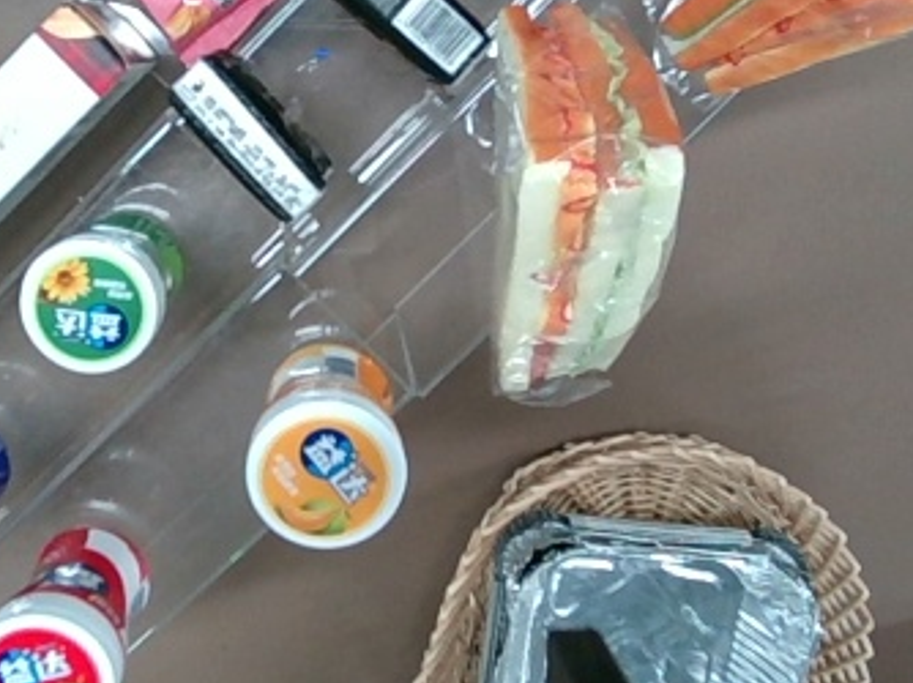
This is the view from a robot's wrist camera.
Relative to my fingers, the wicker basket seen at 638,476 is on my right.
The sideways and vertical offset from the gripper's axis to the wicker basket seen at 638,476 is 6.9 inches right and 3.9 inches down.
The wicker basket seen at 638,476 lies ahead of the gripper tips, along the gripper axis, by 15.1 inches.
